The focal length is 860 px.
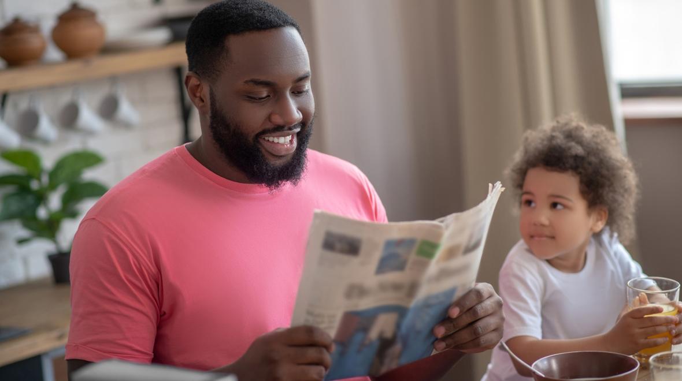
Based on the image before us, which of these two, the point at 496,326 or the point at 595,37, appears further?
the point at 595,37

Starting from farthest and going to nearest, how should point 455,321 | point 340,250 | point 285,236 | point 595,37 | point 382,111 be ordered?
point 382,111 → point 595,37 → point 285,236 → point 455,321 → point 340,250

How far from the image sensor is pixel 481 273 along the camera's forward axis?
2555mm

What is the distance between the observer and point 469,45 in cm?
249

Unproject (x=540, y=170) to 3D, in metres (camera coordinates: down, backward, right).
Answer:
(-0.04, -1.82, 0.42)

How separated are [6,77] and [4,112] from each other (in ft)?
0.98

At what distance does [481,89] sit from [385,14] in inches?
17.3

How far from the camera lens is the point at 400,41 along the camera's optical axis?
274 centimetres

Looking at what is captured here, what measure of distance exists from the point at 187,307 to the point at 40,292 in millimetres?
1272

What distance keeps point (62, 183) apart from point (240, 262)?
4.04 ft

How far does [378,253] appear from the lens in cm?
106

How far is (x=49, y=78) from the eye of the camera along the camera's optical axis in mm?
2398

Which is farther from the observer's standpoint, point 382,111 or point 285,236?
point 382,111

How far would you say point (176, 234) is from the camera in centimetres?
138

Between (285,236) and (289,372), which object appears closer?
(289,372)

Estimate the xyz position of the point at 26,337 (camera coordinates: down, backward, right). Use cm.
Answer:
(36, -210, -77)

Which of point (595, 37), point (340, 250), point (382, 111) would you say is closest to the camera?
point (340, 250)

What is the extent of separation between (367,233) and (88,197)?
1.62m

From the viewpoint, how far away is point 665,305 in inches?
55.4

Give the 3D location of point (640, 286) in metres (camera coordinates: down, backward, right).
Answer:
(0.16, -1.45, 0.50)

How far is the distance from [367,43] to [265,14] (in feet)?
4.24

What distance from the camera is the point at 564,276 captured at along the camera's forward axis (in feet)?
5.98

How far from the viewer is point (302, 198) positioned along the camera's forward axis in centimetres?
157
